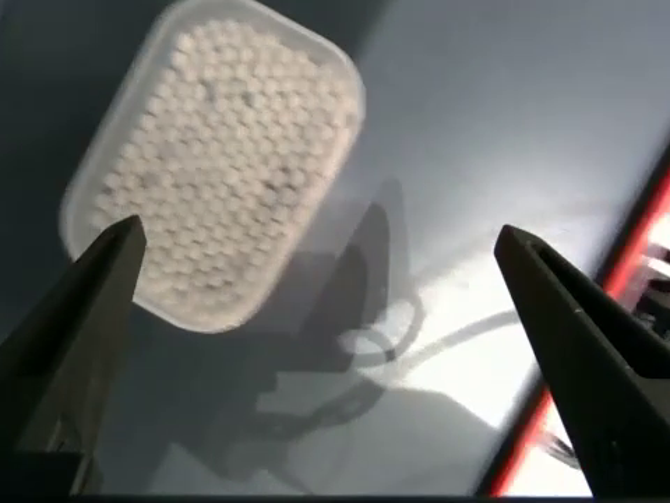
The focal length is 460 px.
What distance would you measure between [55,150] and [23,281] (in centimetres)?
5.4

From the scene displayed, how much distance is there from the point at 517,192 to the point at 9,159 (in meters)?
0.20

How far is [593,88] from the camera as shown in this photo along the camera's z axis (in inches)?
7.15

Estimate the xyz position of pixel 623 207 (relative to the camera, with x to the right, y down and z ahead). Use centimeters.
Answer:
(11.0, -1.7, 19.1)

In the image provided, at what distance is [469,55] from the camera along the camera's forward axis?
0.18m

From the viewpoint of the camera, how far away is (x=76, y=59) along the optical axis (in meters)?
0.17

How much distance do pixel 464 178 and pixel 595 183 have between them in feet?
0.17

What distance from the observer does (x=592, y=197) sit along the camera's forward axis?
188mm

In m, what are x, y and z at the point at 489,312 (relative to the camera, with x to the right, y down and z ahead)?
(0.061, 0.024, 0.192)

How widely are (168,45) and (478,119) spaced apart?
120 mm

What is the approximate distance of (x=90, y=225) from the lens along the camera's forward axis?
174 mm

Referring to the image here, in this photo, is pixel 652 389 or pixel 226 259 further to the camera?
pixel 226 259

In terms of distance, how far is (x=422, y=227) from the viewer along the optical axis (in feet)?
0.60

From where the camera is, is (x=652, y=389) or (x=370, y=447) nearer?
(x=652, y=389)

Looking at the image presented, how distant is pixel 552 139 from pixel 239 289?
13.1 cm

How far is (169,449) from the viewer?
0.18 metres

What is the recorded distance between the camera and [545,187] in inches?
7.26

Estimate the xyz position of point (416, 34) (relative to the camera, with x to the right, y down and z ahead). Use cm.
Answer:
(3.0, -8.2, 18.0)

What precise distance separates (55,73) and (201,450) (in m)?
0.16

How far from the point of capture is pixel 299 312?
0.594ft

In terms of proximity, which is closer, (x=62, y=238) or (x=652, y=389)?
(x=652, y=389)
